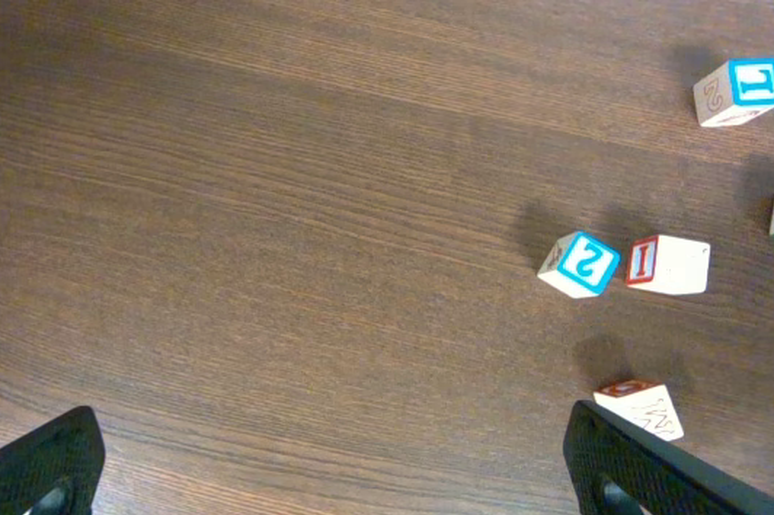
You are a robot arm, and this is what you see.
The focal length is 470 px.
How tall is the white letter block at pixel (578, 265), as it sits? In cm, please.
3.1
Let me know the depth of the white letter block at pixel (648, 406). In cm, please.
27.1
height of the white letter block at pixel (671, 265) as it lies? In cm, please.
3.2
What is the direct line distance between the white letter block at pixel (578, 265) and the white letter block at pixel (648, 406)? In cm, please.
9.0
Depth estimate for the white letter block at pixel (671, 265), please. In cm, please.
28.1
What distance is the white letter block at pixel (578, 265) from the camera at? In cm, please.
28.3
